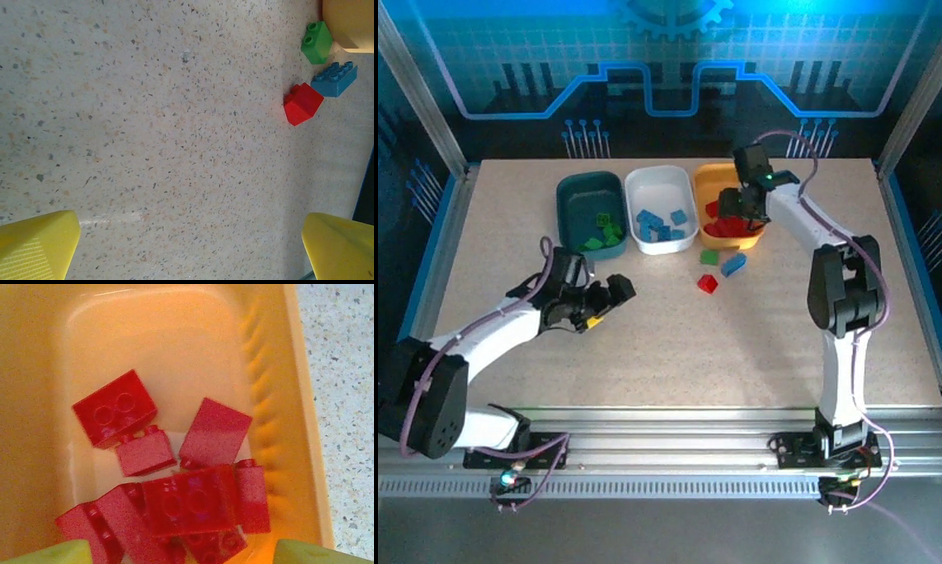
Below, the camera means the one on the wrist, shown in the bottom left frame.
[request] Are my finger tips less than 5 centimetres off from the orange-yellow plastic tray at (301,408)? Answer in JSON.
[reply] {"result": false}
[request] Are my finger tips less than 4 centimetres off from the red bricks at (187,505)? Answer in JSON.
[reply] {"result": false}
